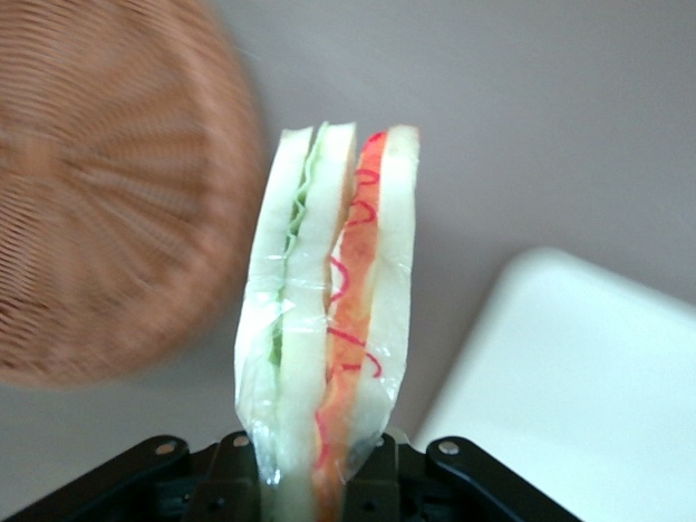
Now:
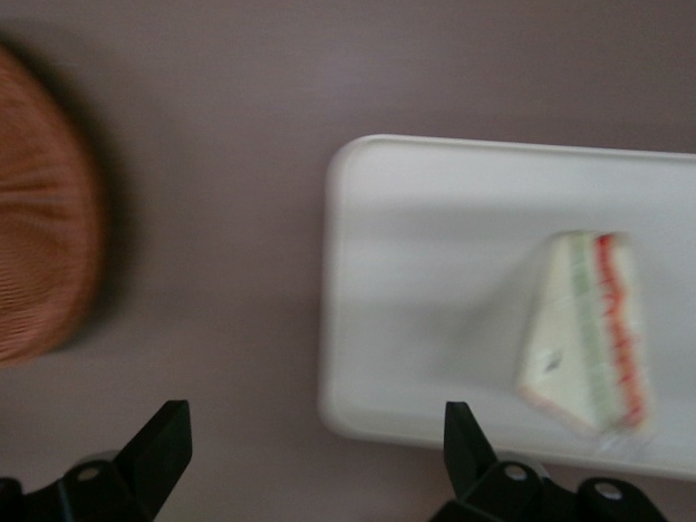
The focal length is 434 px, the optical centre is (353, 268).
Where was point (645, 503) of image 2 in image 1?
on the gripper
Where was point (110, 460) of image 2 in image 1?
on the gripper
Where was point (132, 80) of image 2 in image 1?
[316, 99]
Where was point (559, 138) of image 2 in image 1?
out of view
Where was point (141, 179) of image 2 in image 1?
hidden
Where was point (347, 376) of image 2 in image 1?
hidden
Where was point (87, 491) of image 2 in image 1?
on the gripper
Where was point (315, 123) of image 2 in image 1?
[498, 215]
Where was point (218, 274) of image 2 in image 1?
hidden
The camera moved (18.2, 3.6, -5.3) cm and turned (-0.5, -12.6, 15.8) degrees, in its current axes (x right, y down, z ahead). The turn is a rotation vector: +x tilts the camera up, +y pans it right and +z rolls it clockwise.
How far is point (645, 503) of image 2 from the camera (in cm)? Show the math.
Same point in image 1: it moves with the camera, so can't triangulate
Estimated depth ≈ 9.1 cm
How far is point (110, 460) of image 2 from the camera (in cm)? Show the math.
Same point in image 1: it moves with the camera, so can't triangulate
Estimated depth ≈ 11.2 cm
